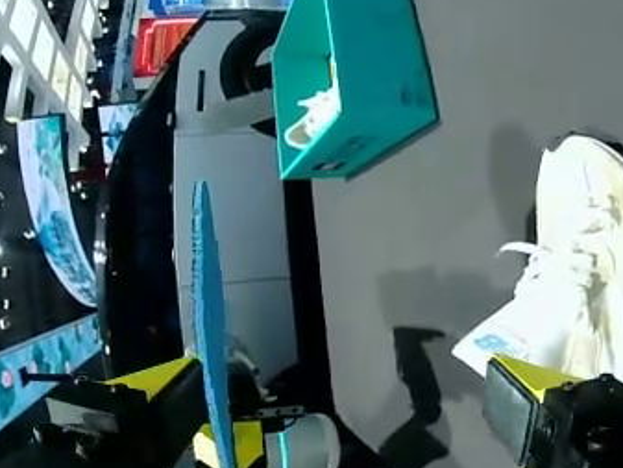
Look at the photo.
Camera-to-shoe at <586, 278> range?
20 cm
What's the camera's distance to the surface at <37, 108>?
583 cm
The surface at <577, 400> — depth?
6 cm
Compute the depth of the surface at <451, 148> in camera coordinates.
46 cm
Give me the range from the camera to the surface at <215, 187>.
266 cm
Seen from the camera, which is farther off, the surface at <58, 97> or the surface at <616, 317>?
The surface at <58, 97>
